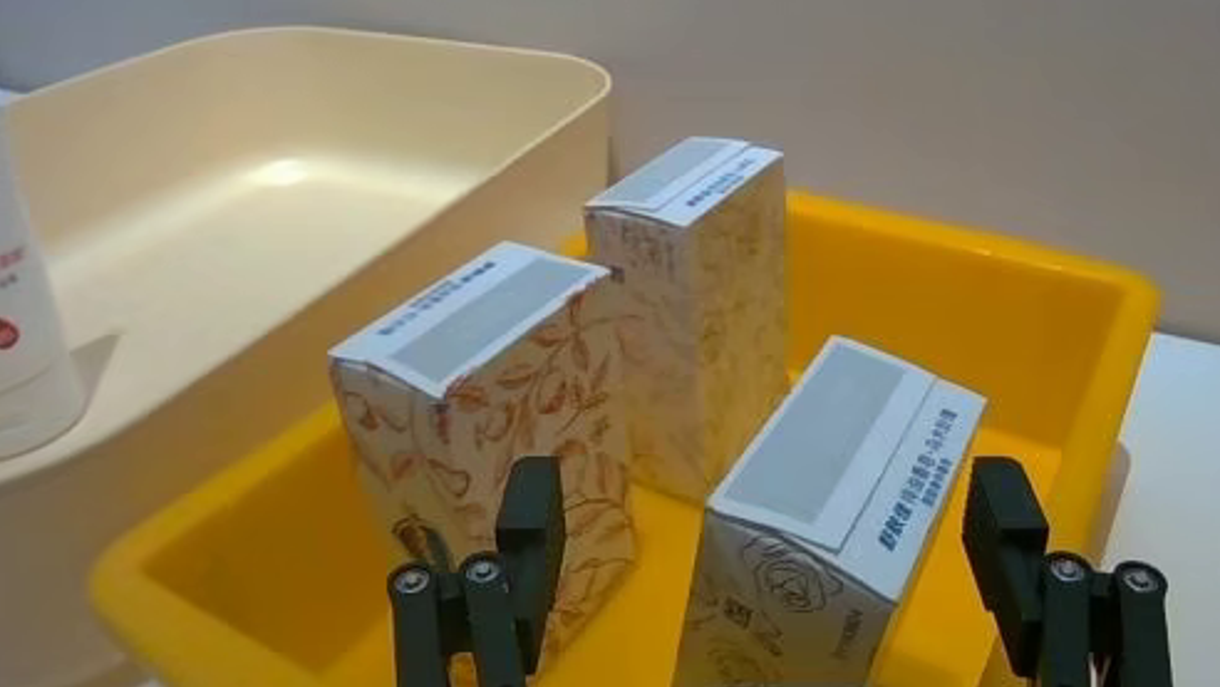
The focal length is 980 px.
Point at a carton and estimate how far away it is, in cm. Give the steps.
Pixel: (817, 531)
Endpoints: (714, 493), (912, 580)
Span in the image = sqrt((912 - 714)^2 + (580 - 493)^2) = 216 px
Real span ≈ 3.5 cm
Depth = focal length * real span / span in the image = 980 * 3.5 / 216 = 15.9 cm
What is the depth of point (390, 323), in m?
0.220
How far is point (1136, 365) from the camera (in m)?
0.262
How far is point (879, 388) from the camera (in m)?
0.194
